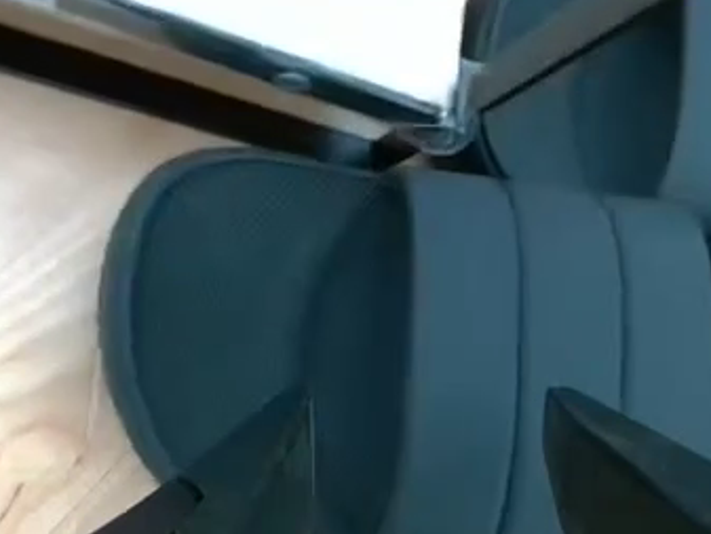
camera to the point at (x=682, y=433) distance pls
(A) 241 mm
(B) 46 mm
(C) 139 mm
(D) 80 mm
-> (C) 139 mm
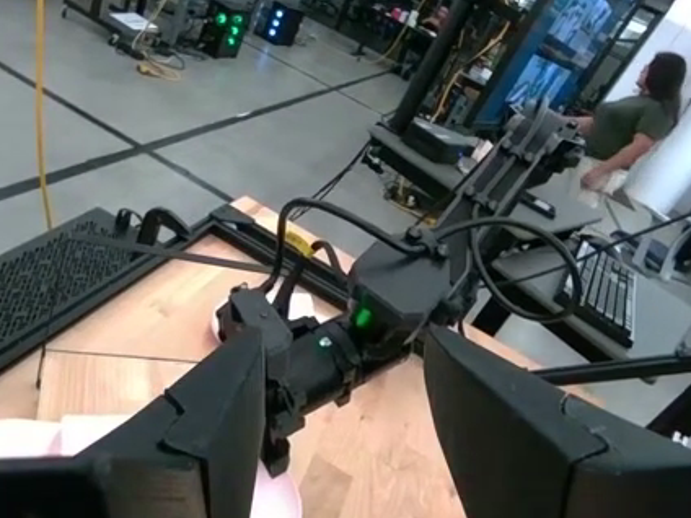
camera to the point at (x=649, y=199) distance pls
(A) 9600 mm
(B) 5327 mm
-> (B) 5327 mm
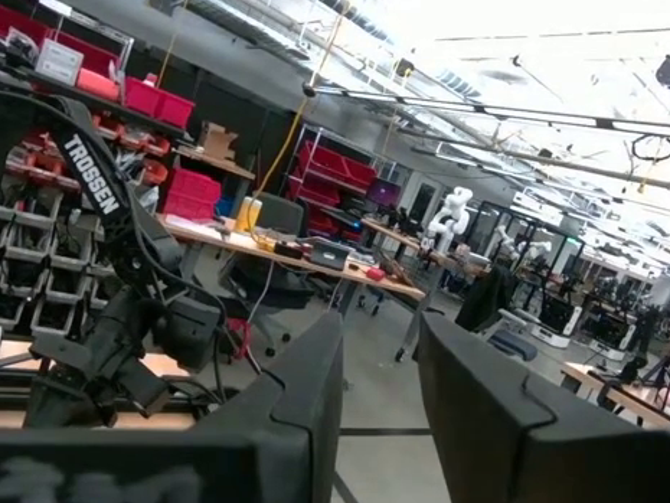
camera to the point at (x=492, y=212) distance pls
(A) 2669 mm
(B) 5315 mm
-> (B) 5315 mm
